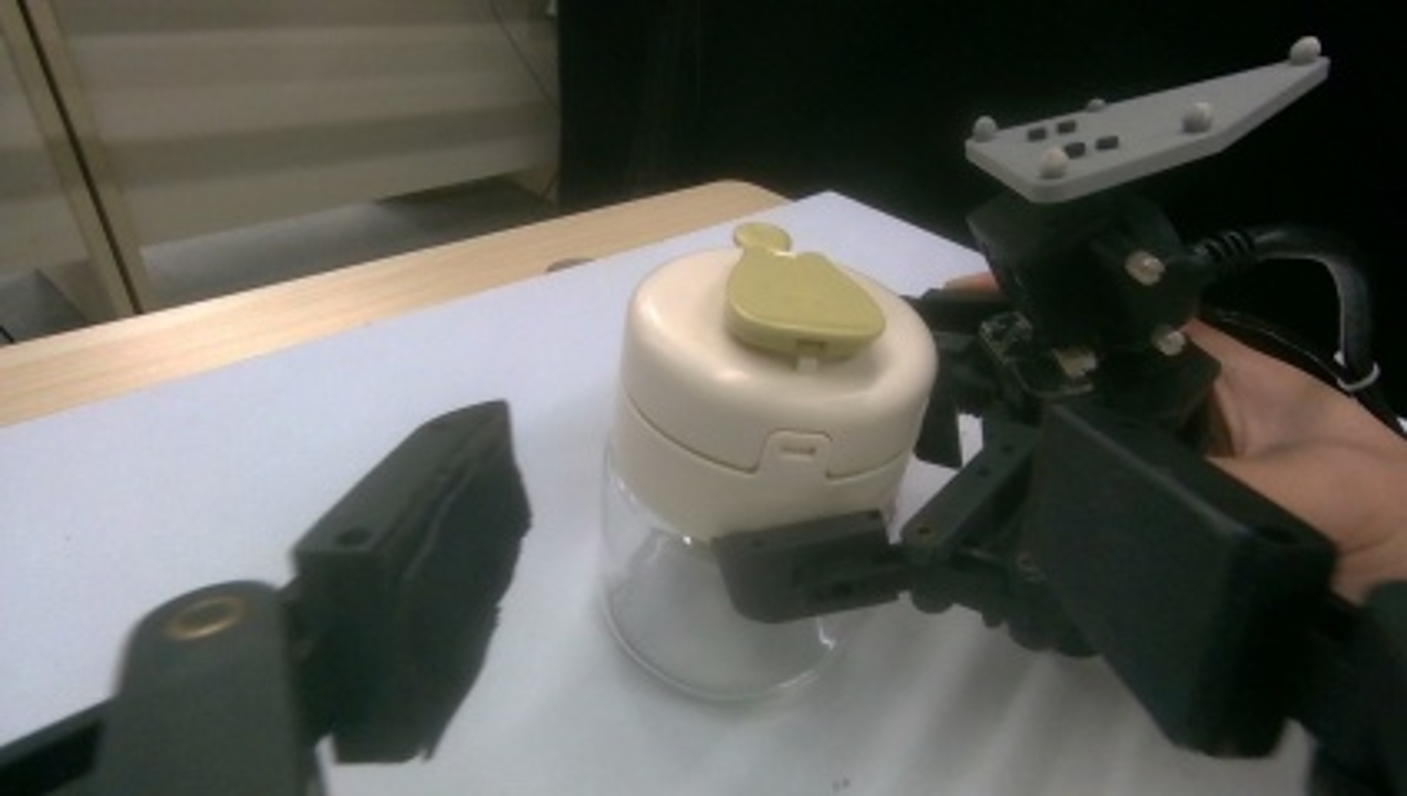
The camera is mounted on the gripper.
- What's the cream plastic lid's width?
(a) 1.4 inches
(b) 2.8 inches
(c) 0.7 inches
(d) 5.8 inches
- b
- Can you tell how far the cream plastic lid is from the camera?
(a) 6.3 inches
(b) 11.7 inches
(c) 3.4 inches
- a
